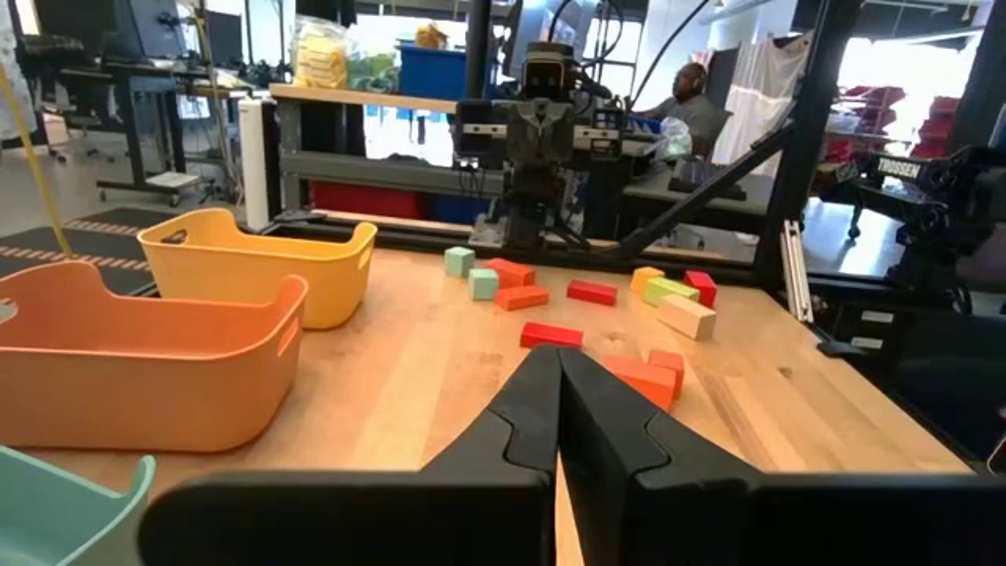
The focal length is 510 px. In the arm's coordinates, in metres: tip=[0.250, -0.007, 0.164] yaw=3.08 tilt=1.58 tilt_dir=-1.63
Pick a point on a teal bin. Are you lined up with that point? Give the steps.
Teal bin: at (68, 519)
Going straight down, the gripper lands: below the image
Gap right in the image ≈ -0.200 m
Gap up in the image ≈ 0.085 m
Image right, in the arm's axes = (cos(yaw), sin(yaw)) = (cos(3.08), sin(3.08)) = (-0.998, 0.062)
Image up, in the arm's axes = (-sin(yaw), cos(yaw)) = (-0.062, -0.998)
Move = gap right * image right + gap up * image up = -0.200 * (-0.998, 0.062) + 0.085 * (-0.062, -0.998) = (0.194, -0.097) m
Target = tip + move = (0.250, -0.007) + (0.194, -0.097) = (0.444, -0.104) m
Length of the move = sqrt(0.194^2 + (-0.097)^2) = 0.217 m
Lined up (within 0.02 m)? 0.217 >= 0.02, so no
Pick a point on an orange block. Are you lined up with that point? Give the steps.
Orange block: at (519, 297)
Going straight down, the gripper lands: below the image
Gap right in the image ≈ 0.014 m
Gap up in the image ≈ 0.413 m
Image right, in the arm's axes = (cos(yaw), sin(yaw)) = (cos(3.08), sin(3.08)) = (-0.998, 0.062)
Image up, in the arm's axes = (-sin(yaw), cos(yaw)) = (-0.062, -0.998)
Move = gap right * image right + gap up * image up = 0.014 * (-0.998, 0.062) + 0.413 * (-0.062, -0.998) = (-0.040, -0.411) m
Target = tip + move = (0.250, -0.007) + (-0.040, -0.411) = (0.210, -0.418) m
Length of the move = sqrt((-0.040)^2 + (-0.411)^2) = 0.413 m
Lined up (within 0.02 m)? 0.413 >= 0.02, so no
